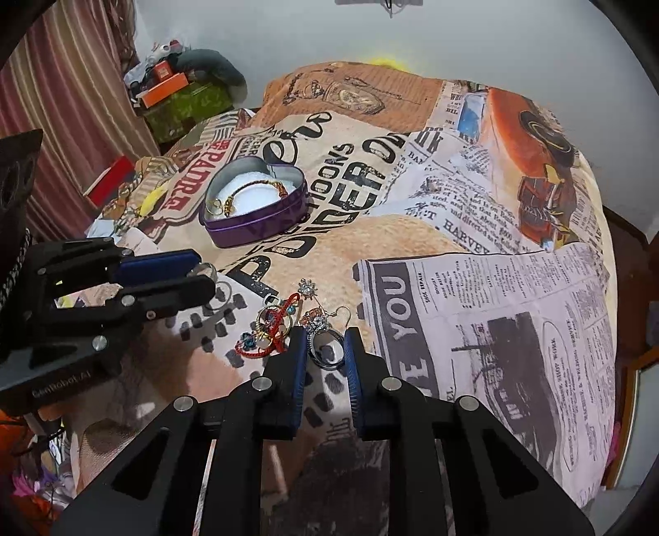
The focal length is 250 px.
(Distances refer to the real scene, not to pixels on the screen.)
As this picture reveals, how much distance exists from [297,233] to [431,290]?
117 mm

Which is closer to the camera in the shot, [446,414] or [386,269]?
[446,414]

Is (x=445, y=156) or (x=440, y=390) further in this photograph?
(x=445, y=156)

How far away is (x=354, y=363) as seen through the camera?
9.2 centimetres

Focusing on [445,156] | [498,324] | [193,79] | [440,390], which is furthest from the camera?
[193,79]

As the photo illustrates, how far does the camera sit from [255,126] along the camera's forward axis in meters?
0.45

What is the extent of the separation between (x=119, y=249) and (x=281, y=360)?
0.396 feet

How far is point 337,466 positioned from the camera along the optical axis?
89 mm

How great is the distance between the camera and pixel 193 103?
44.52 inches

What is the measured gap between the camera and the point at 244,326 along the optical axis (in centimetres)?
14.0

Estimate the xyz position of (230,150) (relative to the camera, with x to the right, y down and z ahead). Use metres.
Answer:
(-0.125, -0.168, 0.306)

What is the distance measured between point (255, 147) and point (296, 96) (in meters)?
0.26

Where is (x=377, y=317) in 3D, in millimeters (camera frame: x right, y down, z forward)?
(32, 26, 143)

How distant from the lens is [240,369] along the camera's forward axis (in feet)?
0.40

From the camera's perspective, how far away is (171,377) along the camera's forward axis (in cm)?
11.7

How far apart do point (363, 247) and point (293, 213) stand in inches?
3.26

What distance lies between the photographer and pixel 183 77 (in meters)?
0.95

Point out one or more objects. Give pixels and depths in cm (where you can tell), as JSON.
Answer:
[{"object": "silver hoop earring", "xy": [328, 351]}, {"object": "purple heart-shaped tin", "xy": [255, 235], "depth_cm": 22.0}, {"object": "newspaper-print spread", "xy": [494, 309], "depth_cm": 15.4}]
